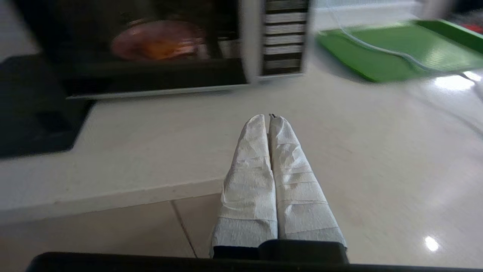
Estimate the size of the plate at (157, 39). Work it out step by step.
Physical span ≈ 15.9 cm
Endpoints: (111, 44), (202, 36)
Span in pixels = √((202 − 111)² + (44 − 36)²) = 91 px
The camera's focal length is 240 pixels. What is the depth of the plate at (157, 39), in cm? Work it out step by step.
Distance = focal length × physical span ÷ span in pixels = 240 × 15.9 ÷ 91 = 41.9 cm
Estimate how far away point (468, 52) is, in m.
0.644
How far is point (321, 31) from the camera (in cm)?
76.4
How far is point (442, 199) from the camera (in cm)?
34.3
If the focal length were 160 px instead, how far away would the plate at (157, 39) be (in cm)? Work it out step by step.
Distance = focal length × physical span ÷ span in pixels = 160 × 15.9 ÷ 91 = 28.0 cm
